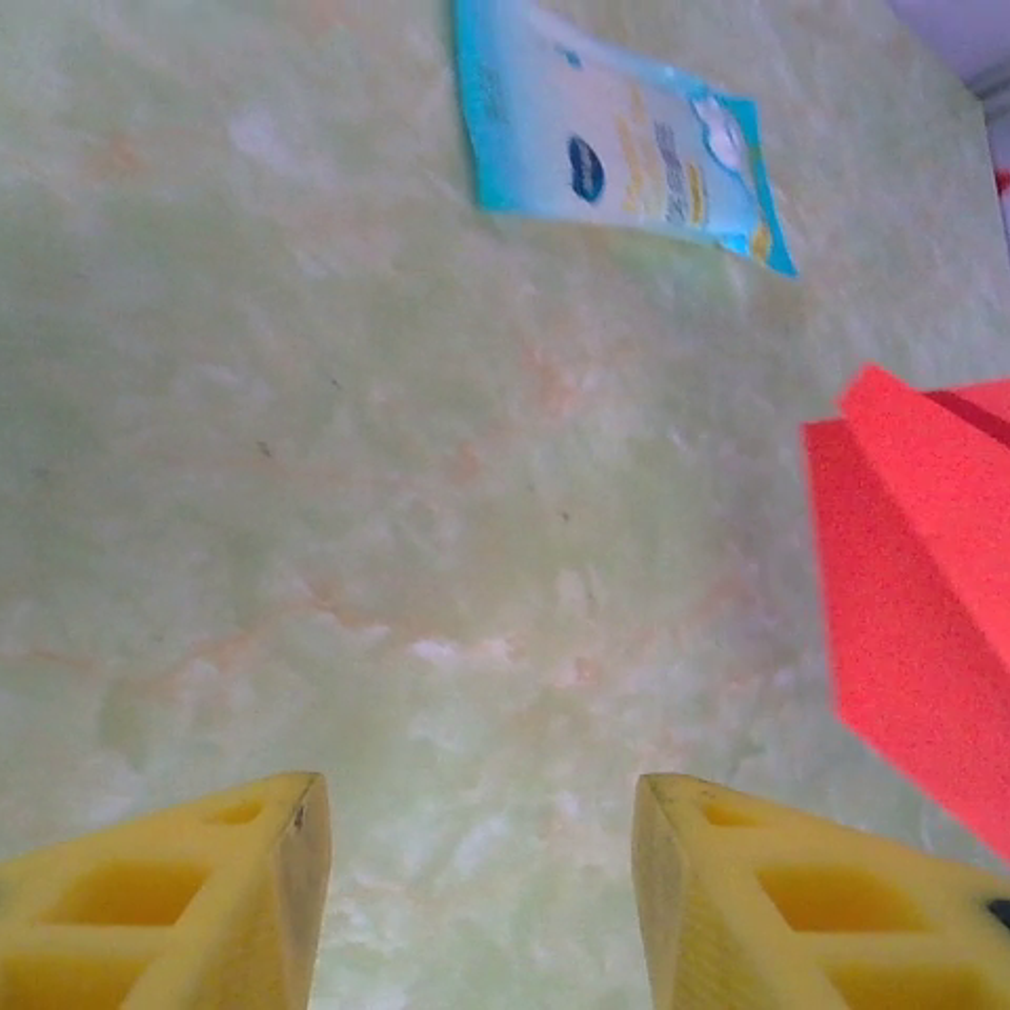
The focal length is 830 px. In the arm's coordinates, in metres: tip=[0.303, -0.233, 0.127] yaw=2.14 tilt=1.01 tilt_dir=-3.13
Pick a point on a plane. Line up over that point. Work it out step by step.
Plane: at (998, 611)
Going straight down, the gripper lands at: (144, 753)
Error right in the picture: about 0.188 m
Error up in the picture: about 0.040 m
Picture right, in the arm's axes = (cos(yaw), sin(yaw)) = (cos(2.14), sin(2.14)) = (-0.539, 0.842)
Picture up, in the arm's axes = (-sin(yaw), cos(yaw)) = (-0.842, -0.539)
Move = error right * picture right + error up * picture up = 0.188 * (-0.539, 0.842) + 0.040 * (-0.842, -0.539) = (-0.135, 0.137) m
Goal = tip + move = (0.303, -0.233) + (-0.135, 0.137) = (0.168, -0.096) m
Length of the move = sqrt((-0.135)^2 + 0.137^2) = 0.192 m
Lined up already (within 0.02 m)? 0.192 >= 0.02, so no
